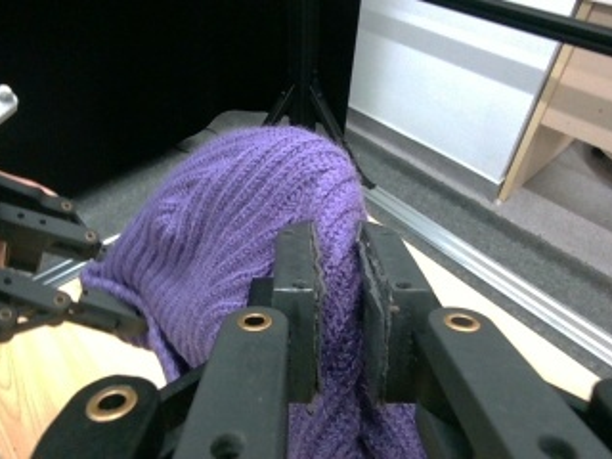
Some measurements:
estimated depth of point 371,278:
0.09 m
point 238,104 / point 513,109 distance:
1.01 m
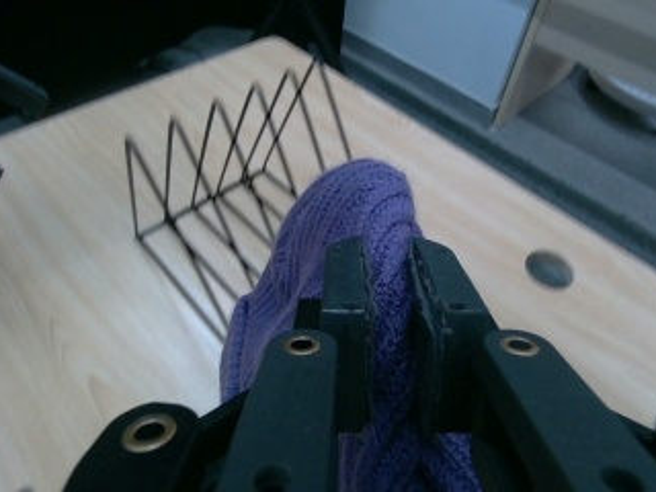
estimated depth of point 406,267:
0.10 m
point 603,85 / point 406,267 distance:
1.88 m
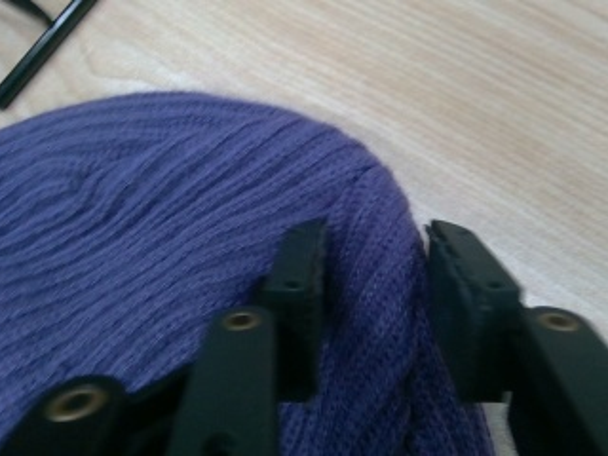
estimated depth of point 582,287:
0.11 m
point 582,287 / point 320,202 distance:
0.08 m
